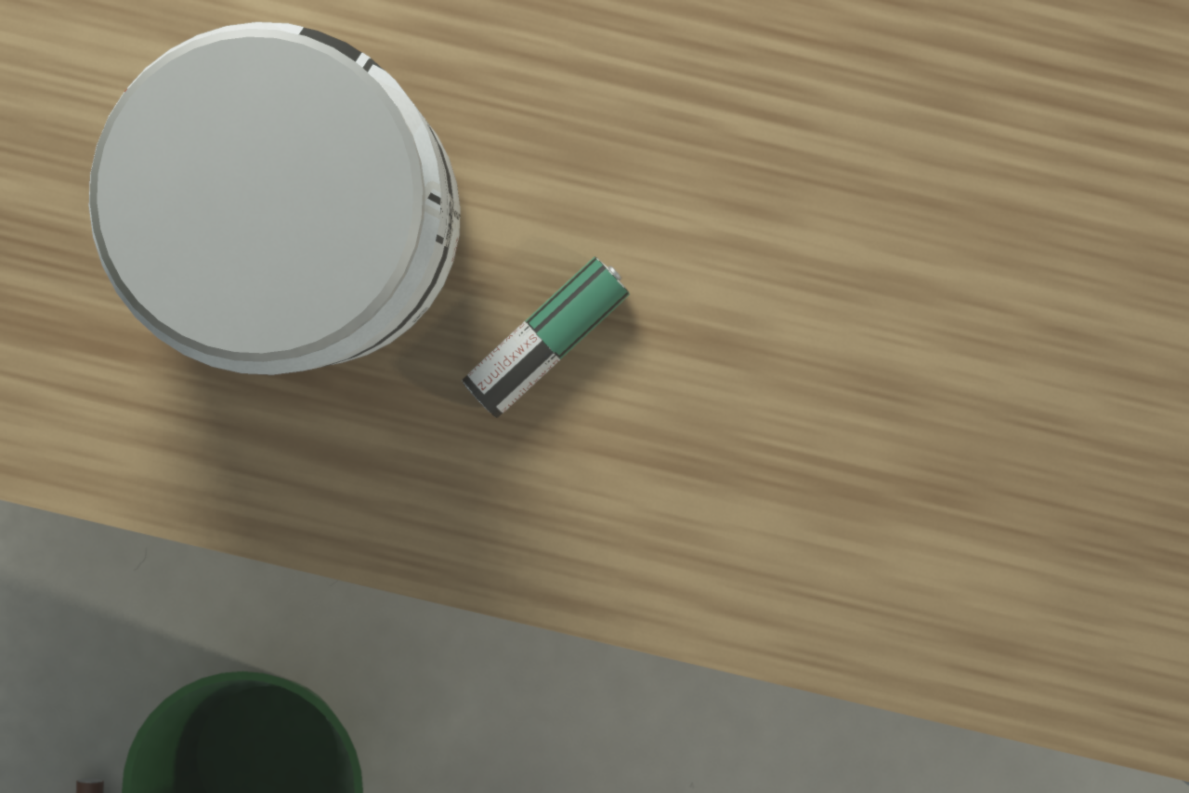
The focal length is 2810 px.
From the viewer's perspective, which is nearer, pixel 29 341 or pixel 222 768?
pixel 29 341

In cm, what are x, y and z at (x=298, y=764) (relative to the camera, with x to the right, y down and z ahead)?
(-11.4, 14.1, 108.0)

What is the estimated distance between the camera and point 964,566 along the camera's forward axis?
775 millimetres

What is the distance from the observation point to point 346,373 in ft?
2.534

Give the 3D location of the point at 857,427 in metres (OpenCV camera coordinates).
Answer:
(0.072, 0.009, 0.774)

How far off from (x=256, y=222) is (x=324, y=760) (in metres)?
0.481

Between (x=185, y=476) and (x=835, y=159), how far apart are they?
0.199 meters

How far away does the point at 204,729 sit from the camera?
1.079 m

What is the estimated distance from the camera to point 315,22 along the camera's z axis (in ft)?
2.525

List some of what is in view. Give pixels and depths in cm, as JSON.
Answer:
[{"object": "battery", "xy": [546, 336], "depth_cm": 75.8}]

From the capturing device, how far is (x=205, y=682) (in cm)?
99.9

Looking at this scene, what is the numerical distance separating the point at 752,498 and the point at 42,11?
236 mm

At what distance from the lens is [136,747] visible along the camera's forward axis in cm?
100.0

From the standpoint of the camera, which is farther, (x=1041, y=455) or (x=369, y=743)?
(x=369, y=743)

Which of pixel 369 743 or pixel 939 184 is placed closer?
pixel 939 184

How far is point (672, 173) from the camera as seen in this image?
0.771 m

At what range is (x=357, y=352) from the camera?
68.7 centimetres

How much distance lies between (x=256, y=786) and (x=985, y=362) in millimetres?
419
